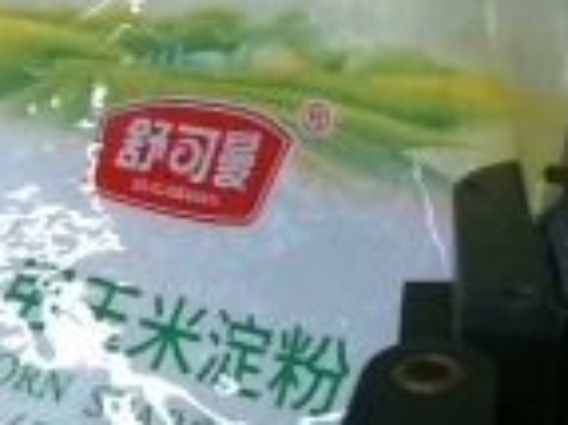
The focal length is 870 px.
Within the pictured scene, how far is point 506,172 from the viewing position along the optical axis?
4.40 inches

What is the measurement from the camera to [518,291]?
0.079 metres

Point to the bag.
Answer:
(148, 343)

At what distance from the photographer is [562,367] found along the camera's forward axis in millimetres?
77

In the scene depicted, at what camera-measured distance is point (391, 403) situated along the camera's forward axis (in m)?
0.068

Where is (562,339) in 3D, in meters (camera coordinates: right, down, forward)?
(0.025, 0.012, 0.077)

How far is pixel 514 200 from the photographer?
0.100 m

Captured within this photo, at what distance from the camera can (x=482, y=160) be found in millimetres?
120

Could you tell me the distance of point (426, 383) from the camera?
2.81 inches

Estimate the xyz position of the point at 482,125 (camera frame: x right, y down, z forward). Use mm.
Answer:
(29, -13, 122)

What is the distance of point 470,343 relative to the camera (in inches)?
3.05
